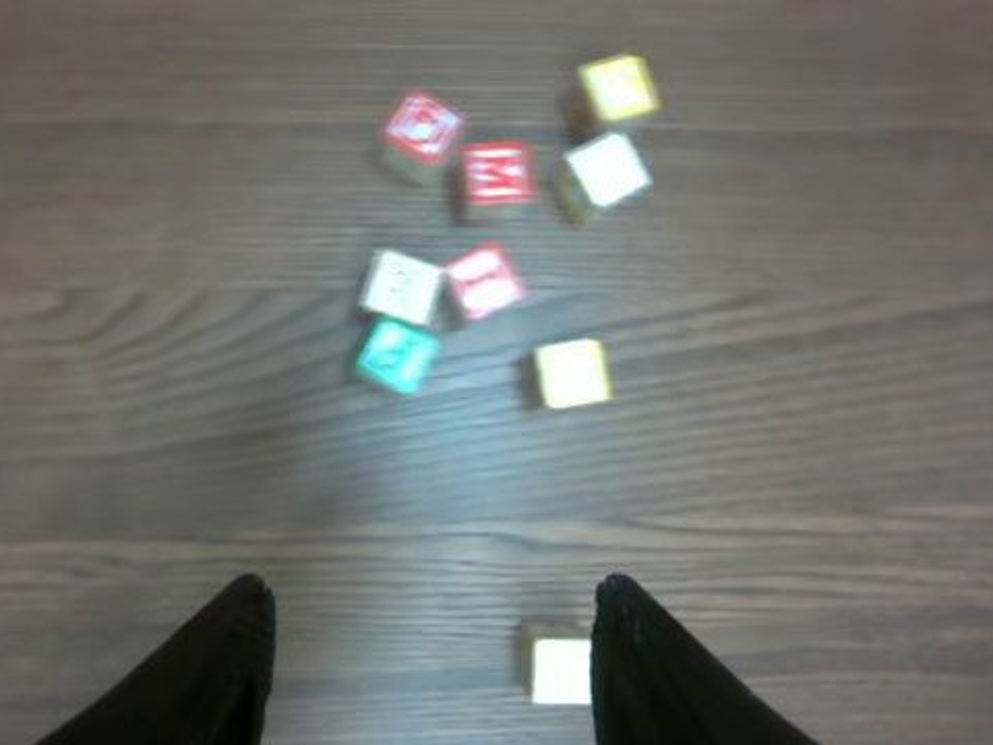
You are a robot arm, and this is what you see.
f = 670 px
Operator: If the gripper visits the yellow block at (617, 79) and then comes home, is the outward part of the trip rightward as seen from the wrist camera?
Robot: Yes
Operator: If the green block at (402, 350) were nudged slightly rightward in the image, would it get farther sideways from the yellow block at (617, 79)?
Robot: No
